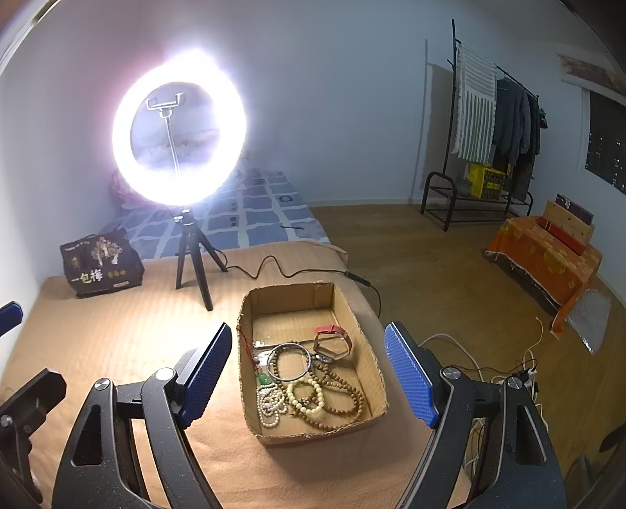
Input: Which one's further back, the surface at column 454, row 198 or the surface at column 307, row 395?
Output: Looking at the surface at column 454, row 198 and the surface at column 307, row 395, the one further back is the surface at column 454, row 198.
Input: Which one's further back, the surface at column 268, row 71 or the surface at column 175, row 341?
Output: Looking at the surface at column 268, row 71 and the surface at column 175, row 341, the one further back is the surface at column 268, row 71.
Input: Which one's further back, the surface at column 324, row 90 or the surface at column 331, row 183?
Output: Looking at the surface at column 324, row 90 and the surface at column 331, row 183, the one further back is the surface at column 331, row 183.
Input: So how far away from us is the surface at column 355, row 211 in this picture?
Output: By my estimate, the surface at column 355, row 211 is 179 cm from the camera.
